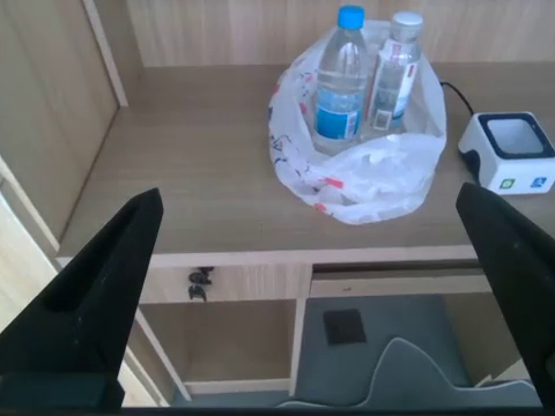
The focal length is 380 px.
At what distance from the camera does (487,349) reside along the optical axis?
965 millimetres

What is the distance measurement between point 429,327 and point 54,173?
1.04 m

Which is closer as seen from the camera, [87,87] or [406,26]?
[406,26]

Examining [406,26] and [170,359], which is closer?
[406,26]

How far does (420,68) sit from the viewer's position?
0.56 metres

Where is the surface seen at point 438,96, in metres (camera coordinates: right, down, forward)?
(0.221, -0.152, 0.534)

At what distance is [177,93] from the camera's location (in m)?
0.68

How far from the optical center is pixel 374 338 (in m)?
1.08

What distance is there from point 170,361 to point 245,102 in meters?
0.53

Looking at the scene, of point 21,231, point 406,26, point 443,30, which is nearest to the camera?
point 21,231

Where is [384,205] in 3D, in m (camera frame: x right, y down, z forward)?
(0.132, -0.002, 0.476)

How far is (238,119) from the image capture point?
2.086ft

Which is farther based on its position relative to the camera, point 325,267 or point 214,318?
point 214,318

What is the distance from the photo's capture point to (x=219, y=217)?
19.67 inches

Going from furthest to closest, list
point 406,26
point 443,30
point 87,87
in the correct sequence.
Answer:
point 443,30, point 87,87, point 406,26

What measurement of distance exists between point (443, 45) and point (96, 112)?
63.9cm

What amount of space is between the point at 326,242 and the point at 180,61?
478mm

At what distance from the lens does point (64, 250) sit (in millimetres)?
464

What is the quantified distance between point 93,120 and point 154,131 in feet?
0.29

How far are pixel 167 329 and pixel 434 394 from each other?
725mm

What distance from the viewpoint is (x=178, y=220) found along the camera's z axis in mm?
495

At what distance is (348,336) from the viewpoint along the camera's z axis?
3.548 ft

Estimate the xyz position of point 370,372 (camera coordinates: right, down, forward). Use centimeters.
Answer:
(25.0, 44.4, 102.7)
